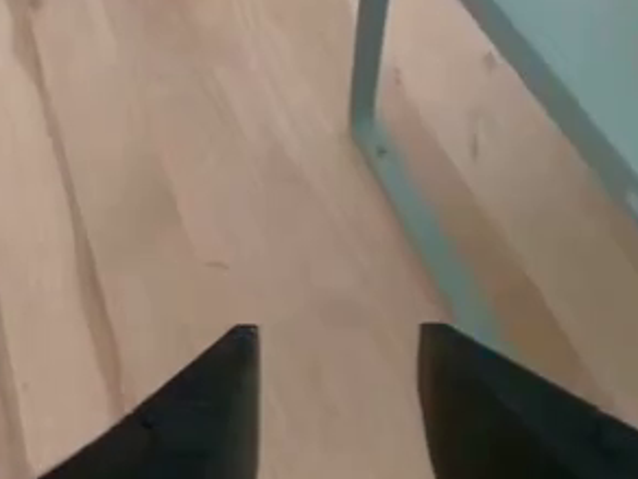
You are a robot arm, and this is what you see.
1. How far would I have to move to get from the spot at x=269, y=200 to the spot at x=424, y=7 in a straight line? I need it in cm.
16.9 cm
2. Find the depth of the spot at x=269, y=200. I need it in cm.
35.9 cm
3. What's the camera depth reading for the spot at x=315, y=335? I need it in cm.
31.9 cm
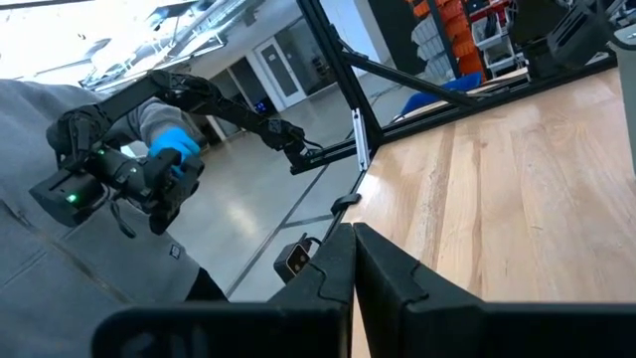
4. How far would I have to move to get from the spot at x=346, y=200 to the spot at x=446, y=79 in a straight line? I need it in cm.
242.3 cm
5. Find the depth of the spot at x=485, y=53. I need it in cm.
210.2 cm
6. What's the camera depth reading for the spot at x=281, y=171? I need it in cm.
418.5 cm
